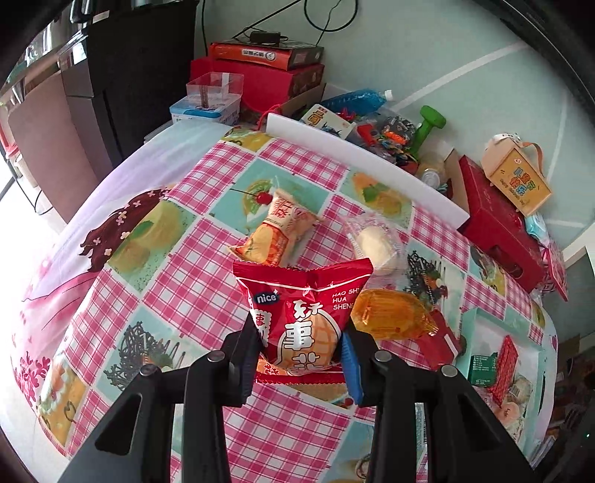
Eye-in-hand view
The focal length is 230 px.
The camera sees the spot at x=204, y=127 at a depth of 353 millimeters.
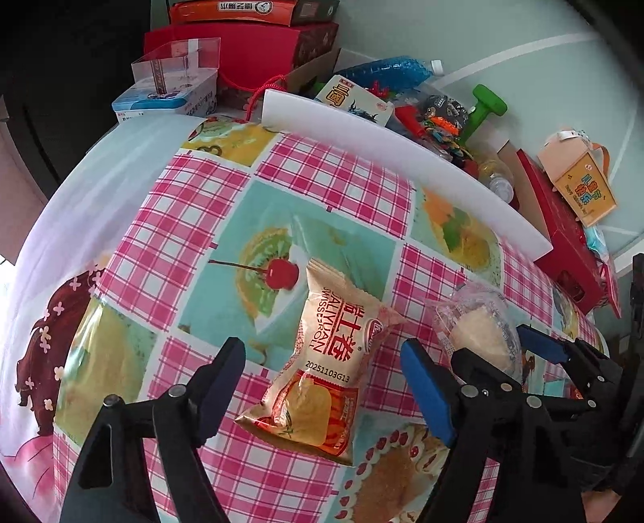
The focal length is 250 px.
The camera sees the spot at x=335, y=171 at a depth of 185 millimeters.
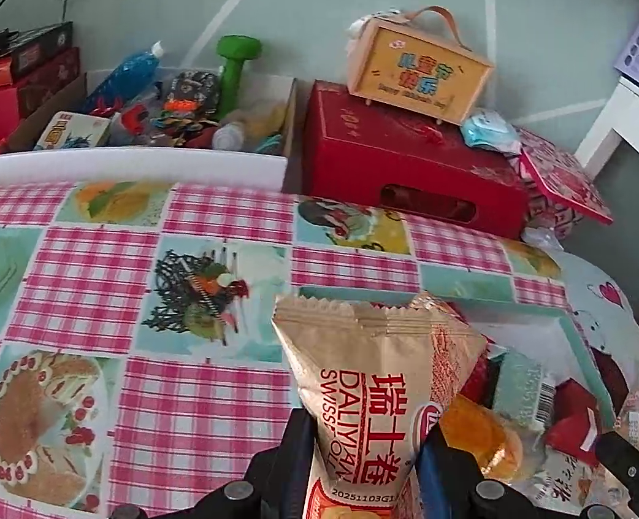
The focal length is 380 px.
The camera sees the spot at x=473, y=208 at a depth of 511 millimeters.
